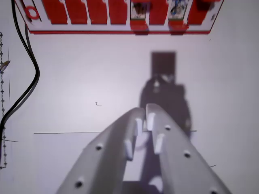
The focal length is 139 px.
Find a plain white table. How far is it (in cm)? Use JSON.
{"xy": [81, 81], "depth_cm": 25.0}
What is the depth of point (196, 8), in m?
0.218
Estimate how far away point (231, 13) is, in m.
0.255
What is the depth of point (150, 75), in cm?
25.5
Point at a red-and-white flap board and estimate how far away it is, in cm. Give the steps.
Pixel: (117, 16)
Opposite edges: (22, 17), (216, 17)
Size in pixels = 216 - 22 = 194 px
Physical size ≈ 30.7 cm
Depth = focal length * physical size / size in pixels = 139 * 30.7 / 194 = 22.0 cm
